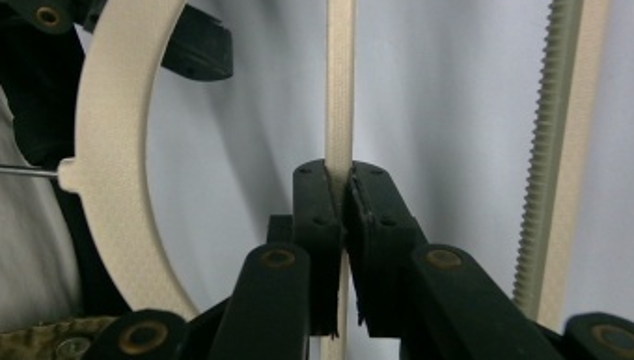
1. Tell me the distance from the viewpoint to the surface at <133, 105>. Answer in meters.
Around 0.085m.
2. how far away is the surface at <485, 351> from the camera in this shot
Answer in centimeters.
About 5.0cm.
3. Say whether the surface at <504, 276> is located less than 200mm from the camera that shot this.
yep
